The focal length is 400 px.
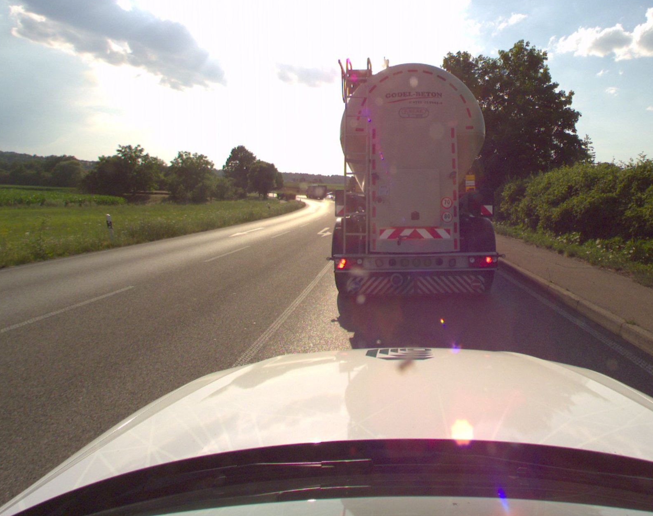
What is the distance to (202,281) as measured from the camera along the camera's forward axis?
26.7ft

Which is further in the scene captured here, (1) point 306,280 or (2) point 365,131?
(1) point 306,280

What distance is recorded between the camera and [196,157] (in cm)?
7839

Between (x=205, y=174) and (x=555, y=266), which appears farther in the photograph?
(x=205, y=174)

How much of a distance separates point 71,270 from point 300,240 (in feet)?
23.2

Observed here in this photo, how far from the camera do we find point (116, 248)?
13971 mm

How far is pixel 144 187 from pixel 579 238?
76358mm

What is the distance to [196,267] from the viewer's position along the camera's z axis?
969cm

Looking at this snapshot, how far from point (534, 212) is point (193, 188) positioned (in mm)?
74436

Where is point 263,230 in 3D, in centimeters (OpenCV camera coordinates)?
(-289, -139, 2003)

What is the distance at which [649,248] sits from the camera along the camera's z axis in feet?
23.0

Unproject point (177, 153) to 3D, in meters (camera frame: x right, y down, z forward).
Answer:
(-27.32, -19.62, 78.72)

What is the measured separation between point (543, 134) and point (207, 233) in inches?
755

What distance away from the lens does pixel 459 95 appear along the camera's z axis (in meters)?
5.91

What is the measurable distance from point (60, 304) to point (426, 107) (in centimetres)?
611

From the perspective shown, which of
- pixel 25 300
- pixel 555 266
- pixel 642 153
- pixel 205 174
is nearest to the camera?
pixel 25 300

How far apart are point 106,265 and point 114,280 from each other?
2.39 m

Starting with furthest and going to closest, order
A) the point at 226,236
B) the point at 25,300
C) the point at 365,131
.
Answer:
the point at 226,236 > the point at 25,300 > the point at 365,131

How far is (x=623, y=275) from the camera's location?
644 cm

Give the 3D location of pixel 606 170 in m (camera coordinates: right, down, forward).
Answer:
(8.26, -2.49, 10.43)

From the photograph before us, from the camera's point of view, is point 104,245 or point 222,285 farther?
point 104,245

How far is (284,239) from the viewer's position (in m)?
15.6

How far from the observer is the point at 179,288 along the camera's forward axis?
7.48 m
